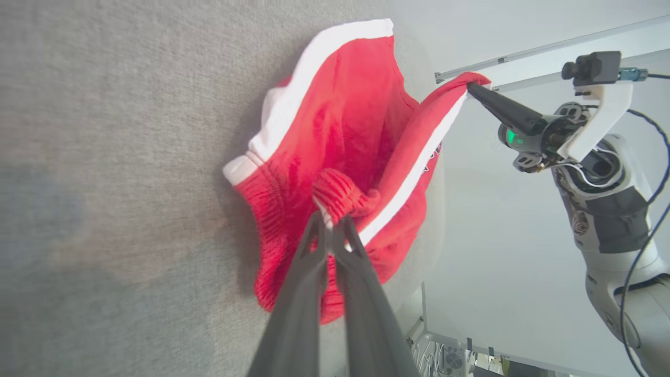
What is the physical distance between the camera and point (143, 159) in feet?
0.38

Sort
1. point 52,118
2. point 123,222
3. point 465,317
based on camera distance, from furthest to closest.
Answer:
point 465,317
point 123,222
point 52,118

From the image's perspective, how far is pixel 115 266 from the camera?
0.345 ft

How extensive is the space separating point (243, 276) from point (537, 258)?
1085mm

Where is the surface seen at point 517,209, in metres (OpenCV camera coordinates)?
(0.662, 0.034, 0.920)

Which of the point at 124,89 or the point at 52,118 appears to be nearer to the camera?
the point at 52,118

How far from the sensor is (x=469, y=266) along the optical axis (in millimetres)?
1015

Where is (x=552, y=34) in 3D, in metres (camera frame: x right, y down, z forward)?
(0.835, -0.639, 0.941)

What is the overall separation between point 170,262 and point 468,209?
3.566 ft

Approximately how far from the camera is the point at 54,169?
88mm

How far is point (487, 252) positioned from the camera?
987 mm

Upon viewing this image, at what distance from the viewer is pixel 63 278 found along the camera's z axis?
9.0cm

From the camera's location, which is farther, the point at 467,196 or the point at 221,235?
the point at 467,196

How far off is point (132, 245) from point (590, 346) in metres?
1.27

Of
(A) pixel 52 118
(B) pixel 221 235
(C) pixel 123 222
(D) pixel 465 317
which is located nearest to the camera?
(A) pixel 52 118

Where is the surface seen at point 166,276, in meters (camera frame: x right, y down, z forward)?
(-0.083, 0.038, 0.124)

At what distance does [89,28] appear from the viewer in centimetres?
9.7

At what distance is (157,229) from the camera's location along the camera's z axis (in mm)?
120

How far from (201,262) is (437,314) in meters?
1.16

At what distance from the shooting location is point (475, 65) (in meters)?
1.09

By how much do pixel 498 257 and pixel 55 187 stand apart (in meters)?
1.16

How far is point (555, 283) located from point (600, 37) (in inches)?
35.55

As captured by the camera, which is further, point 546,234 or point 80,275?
point 546,234
